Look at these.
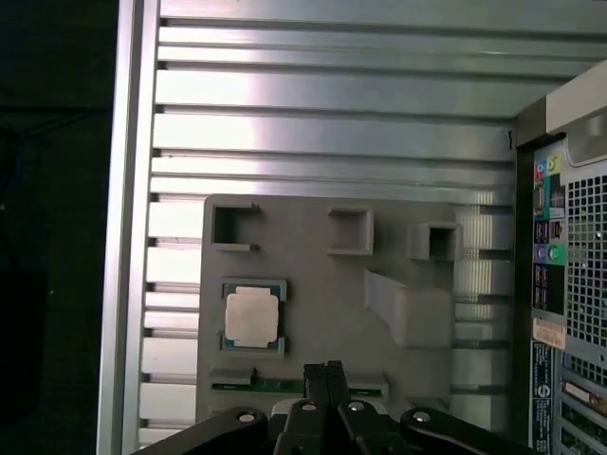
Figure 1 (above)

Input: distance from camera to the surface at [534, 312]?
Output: 30.6 cm.
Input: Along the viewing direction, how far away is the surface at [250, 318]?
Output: 31.0 cm.
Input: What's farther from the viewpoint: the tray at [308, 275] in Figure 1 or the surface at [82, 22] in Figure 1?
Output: The surface at [82, 22] in Figure 1.
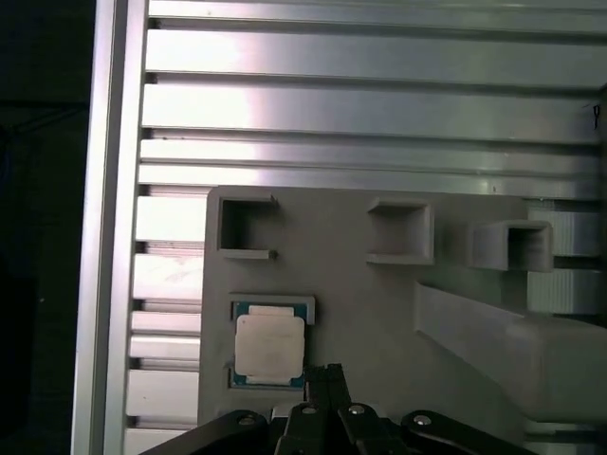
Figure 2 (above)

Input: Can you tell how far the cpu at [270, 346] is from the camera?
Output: 23.6 cm.
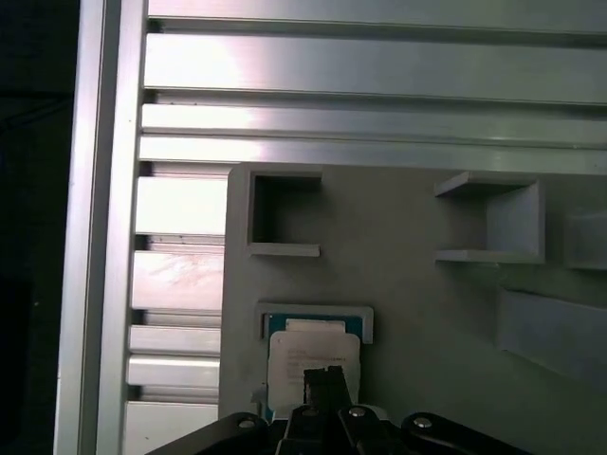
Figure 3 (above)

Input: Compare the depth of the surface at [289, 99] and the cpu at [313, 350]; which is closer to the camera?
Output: The cpu at [313, 350].
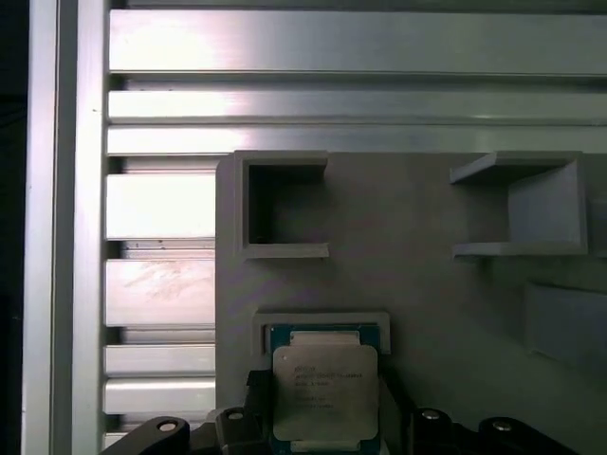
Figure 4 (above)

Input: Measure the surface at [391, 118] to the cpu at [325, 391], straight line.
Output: 12.7 cm.
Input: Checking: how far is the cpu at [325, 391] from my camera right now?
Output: 14.8 cm.
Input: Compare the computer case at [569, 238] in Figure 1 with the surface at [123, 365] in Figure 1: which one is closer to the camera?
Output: The computer case at [569, 238] in Figure 1.
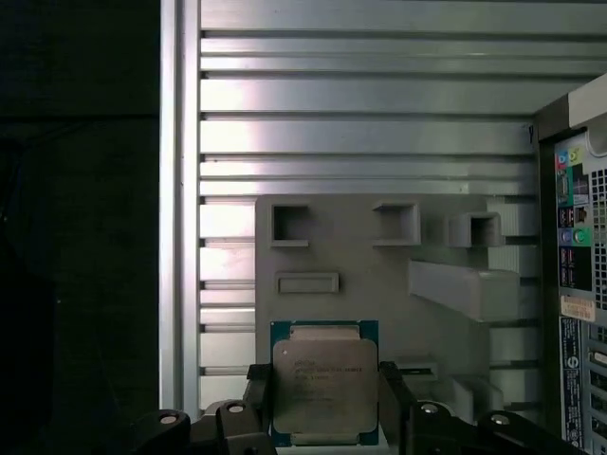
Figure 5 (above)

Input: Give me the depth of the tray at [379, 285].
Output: 34.9 cm.
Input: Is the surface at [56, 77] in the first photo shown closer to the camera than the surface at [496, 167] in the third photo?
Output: No.
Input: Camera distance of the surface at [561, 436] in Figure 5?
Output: 34.1 cm.
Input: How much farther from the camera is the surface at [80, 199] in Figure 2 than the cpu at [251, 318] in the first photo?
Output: 77.6 cm.
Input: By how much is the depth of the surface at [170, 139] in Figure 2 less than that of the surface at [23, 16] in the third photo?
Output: 77.9 cm.
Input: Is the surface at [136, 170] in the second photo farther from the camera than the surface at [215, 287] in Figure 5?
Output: No.
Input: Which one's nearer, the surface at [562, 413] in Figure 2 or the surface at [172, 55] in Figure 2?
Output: The surface at [562, 413] in Figure 2.
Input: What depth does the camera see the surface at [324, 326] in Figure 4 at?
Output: 15.7 cm.
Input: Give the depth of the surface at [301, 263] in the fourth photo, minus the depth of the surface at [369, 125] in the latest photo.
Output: -19.1 cm.
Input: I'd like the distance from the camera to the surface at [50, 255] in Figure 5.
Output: 115.2 cm.
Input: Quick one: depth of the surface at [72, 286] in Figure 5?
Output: 115.2 cm.
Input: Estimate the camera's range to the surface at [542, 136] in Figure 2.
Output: 26.2 cm.
